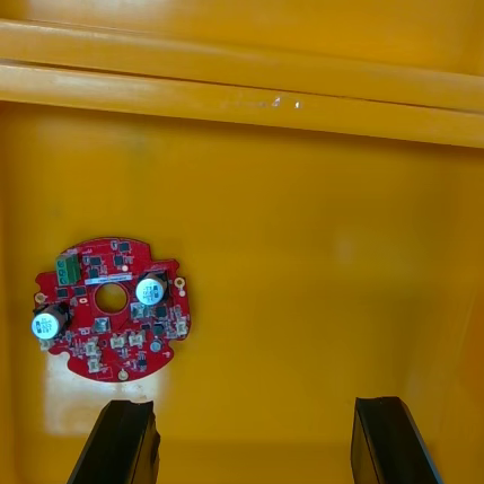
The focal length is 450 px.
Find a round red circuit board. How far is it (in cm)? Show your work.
Position in the image: (111, 309)
Edge pixels: (36, 313), (187, 305)
Size in pixels = √((187 − 36)² + (313 − 305)²) = 151 px
Actual size ≈ 8.5 cm
Distance = focal length × actual size / size in pixels = 450 × 8.5 / 151 = 25.3 cm
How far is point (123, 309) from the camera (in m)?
0.266
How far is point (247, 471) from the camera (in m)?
0.321
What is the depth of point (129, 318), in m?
0.268
